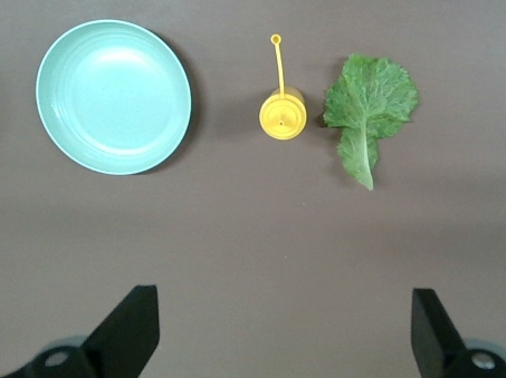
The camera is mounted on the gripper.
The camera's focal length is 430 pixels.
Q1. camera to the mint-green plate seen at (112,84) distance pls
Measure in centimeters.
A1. 56.9 centimeters

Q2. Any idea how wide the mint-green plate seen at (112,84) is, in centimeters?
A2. 19.6 centimeters

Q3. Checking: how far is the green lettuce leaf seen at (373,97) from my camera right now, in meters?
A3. 0.561 meters

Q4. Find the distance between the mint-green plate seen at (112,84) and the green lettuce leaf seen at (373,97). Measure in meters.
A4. 0.345 meters

